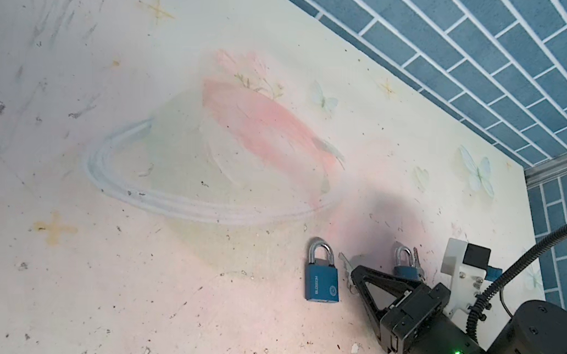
### Of the blue padlock at (320, 279) and the spot at (493, 39), which sits deeper in the scene?
the spot at (493, 39)

### Depth order question: does the spot at (329, 73) come after the spot at (294, 317) going away from the camera? Return a boolean.
true

### Next, the distance between the blue padlock at (320, 279) and the spot at (469, 332).
15.3 cm

### Distance of the spot at (260, 23) from the lens?
47.6 cm

### I need to know if the spot at (469, 332) is closer than 60 cm to the camera. Return a boolean.
true

### Compute the depth of the spot at (47, 3) in camera coordinates.
35.4 cm

